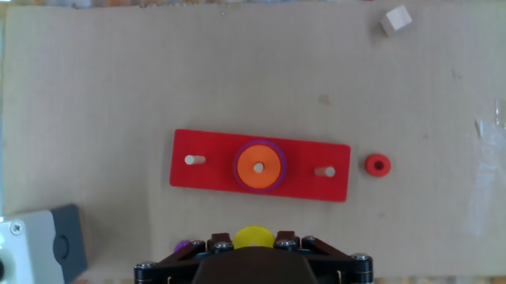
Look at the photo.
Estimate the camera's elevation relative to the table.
0.369 metres
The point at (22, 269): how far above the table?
0.083 metres
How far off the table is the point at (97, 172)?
0.000 metres
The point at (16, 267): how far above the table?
0.083 metres
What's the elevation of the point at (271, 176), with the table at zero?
0.041 metres
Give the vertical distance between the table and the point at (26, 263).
0.083 metres
